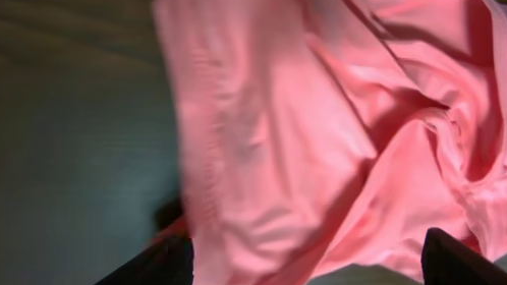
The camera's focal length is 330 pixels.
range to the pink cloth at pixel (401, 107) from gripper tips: 15.5 cm
